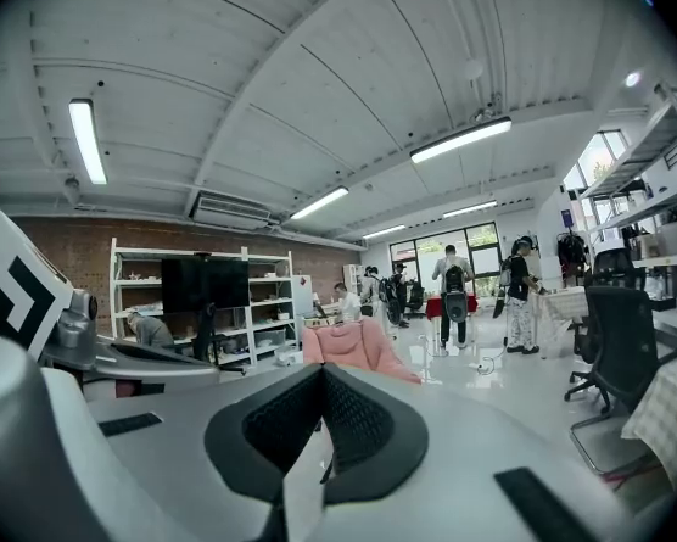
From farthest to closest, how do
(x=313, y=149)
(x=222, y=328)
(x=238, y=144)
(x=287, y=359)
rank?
(x=222, y=328) > (x=287, y=359) > (x=313, y=149) > (x=238, y=144)

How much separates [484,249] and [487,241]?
0.750 feet

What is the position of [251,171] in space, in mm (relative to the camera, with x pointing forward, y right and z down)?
(2277, -1216, -1433)

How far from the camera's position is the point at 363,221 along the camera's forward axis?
15.637ft

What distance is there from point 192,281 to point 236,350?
1.40 meters

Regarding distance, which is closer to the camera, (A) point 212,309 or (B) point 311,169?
(A) point 212,309

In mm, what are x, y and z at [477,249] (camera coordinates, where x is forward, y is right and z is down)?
(4621, 3971, -632)

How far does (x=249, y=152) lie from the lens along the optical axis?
191.7 cm

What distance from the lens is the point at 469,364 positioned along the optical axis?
6.361ft

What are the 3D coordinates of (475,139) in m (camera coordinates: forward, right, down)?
(1.504, 1.485, -1.401)

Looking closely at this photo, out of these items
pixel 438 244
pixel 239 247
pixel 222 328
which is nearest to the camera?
pixel 222 328

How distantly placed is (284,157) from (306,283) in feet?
8.31

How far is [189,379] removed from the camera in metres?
0.10

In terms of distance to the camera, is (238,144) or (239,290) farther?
(239,290)

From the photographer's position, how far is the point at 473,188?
3194 mm

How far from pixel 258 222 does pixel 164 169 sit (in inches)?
72.04

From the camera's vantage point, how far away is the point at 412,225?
5.28 meters

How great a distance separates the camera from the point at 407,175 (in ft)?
9.46

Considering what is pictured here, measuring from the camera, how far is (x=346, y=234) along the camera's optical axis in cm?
512.5

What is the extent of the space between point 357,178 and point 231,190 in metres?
2.02

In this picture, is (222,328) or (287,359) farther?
(222,328)

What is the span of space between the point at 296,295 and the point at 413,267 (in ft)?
11.52

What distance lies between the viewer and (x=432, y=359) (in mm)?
2341
